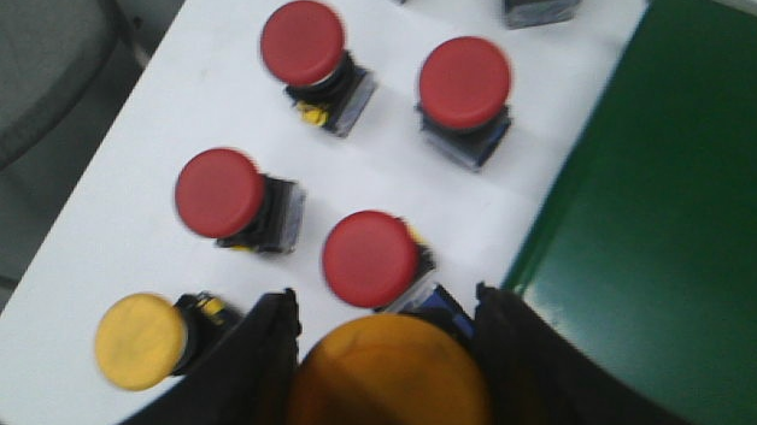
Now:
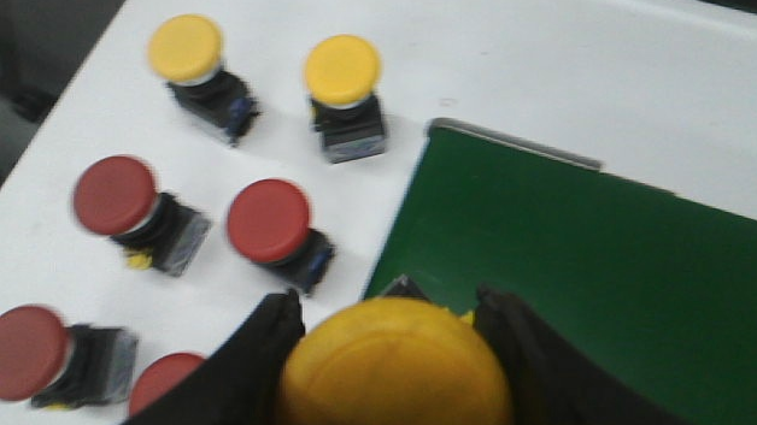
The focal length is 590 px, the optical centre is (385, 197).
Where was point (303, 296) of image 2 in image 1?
[471, 172]
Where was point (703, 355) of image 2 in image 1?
out of view
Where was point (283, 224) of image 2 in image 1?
[481, 89]
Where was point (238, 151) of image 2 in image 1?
[407, 8]
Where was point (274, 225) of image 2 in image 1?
[471, 89]
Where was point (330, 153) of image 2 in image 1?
[512, 16]
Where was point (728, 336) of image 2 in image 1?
out of view
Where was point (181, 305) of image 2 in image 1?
[346, 165]
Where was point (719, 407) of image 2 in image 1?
out of view
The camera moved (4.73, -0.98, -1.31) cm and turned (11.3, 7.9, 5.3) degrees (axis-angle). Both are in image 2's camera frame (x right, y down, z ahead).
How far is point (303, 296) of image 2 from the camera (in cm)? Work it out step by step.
Match in image 1: (471, 172)
Lens distortion: small
With the camera's turn undone = (471, 172) rotated by (-11.3, -7.9, -5.3) degrees = (392, 285)
Disparity in x = 392 - 303 = 89 px
Pixels from centre = 392 - 385 = 7 px
Depth = (focal length * move right - pixels from centre * move ahead) / disparity = (590 * 4.73 - 7 * (-1.31)) / 89 = (2790.7 - (-9.17)) / 89 = 2799.87 / 89 = 31.5 cm
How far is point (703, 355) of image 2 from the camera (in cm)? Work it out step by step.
Match in image 1: out of view, so can't triangulate
Depth by eye ≈ 23.2 cm
